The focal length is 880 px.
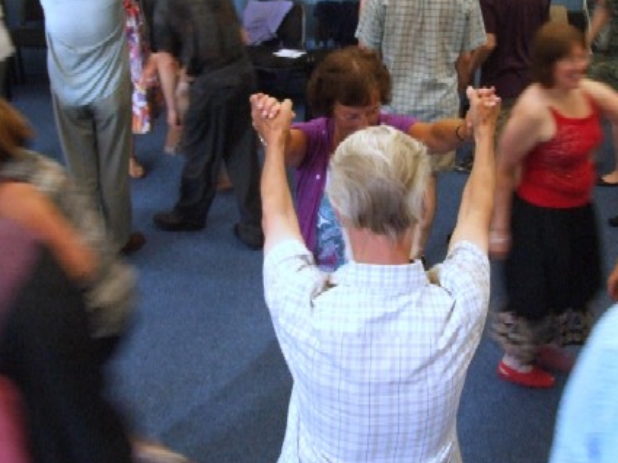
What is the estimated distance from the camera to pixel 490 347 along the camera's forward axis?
11.3ft

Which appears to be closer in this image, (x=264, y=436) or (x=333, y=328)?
(x=333, y=328)

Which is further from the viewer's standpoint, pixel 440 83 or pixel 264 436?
pixel 440 83

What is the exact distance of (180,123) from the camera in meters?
4.17

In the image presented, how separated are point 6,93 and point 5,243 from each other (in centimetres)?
538

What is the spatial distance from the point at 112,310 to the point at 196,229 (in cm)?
257

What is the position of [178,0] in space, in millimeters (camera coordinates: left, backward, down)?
(558, -3790, -992)

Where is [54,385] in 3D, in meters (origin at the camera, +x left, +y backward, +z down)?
(0.39, -1.37, 0.24)

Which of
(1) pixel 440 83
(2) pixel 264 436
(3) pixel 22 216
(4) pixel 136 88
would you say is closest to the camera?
(3) pixel 22 216

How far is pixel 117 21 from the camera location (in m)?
3.62

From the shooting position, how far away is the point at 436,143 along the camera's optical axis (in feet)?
7.64

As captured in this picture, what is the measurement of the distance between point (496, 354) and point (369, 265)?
7.23 ft

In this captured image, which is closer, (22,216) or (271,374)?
(22,216)

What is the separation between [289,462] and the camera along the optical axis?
153 cm

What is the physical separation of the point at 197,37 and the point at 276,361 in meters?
1.48

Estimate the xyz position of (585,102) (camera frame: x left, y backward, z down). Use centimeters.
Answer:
(-84, -265, -39)

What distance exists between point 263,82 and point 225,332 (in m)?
3.24

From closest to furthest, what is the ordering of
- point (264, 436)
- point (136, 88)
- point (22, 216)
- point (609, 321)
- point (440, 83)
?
point (609, 321) < point (22, 216) < point (264, 436) < point (440, 83) < point (136, 88)

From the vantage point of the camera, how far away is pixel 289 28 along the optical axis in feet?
22.1

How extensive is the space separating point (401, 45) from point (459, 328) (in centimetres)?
242

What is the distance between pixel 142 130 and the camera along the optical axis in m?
5.44

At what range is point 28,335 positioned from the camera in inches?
52.6

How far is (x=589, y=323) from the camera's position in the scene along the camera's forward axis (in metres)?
3.02
